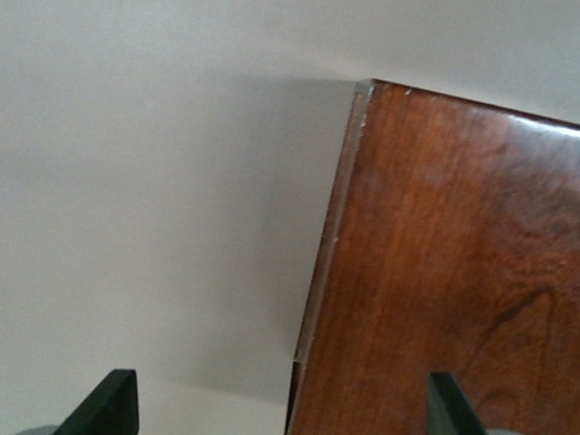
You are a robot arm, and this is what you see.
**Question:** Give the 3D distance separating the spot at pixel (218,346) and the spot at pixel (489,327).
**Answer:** 36.1 cm

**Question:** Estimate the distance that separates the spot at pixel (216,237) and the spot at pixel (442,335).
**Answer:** 30.5 cm

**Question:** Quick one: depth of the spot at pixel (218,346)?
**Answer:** 61.9 cm

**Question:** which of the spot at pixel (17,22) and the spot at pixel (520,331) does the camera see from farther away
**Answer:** the spot at pixel (17,22)

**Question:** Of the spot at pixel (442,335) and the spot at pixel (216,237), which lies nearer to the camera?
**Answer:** the spot at pixel (442,335)

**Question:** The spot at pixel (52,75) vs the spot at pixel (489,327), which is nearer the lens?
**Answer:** the spot at pixel (489,327)

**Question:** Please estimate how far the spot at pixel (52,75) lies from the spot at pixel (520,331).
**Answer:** 53.4 cm

